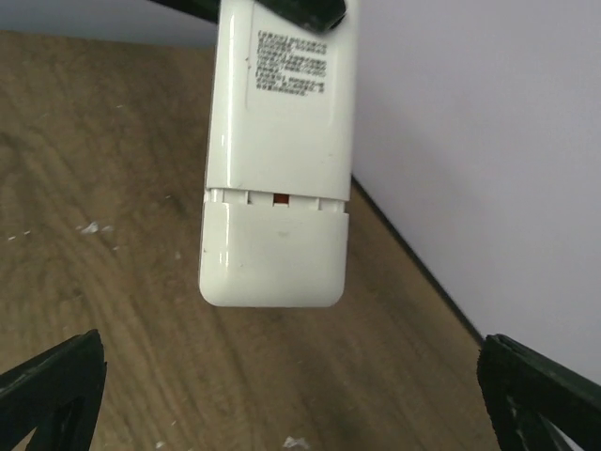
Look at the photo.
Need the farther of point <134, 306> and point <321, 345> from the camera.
Point <321, 345>
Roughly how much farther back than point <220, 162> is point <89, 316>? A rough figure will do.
185 mm
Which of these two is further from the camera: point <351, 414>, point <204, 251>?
Point <351, 414>
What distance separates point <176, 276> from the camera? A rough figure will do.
364 mm
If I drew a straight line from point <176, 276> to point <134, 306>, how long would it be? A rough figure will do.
49 mm
